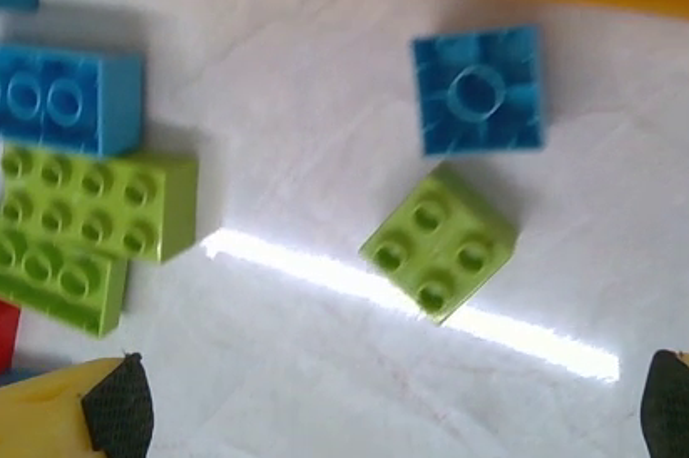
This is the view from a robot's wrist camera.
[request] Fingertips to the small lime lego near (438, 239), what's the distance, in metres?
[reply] Approximately 0.088 m.
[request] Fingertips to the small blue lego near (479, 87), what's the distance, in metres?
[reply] Approximately 0.095 m.
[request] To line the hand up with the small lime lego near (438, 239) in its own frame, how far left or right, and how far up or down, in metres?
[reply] Right 0.013 m / down 0.031 m.
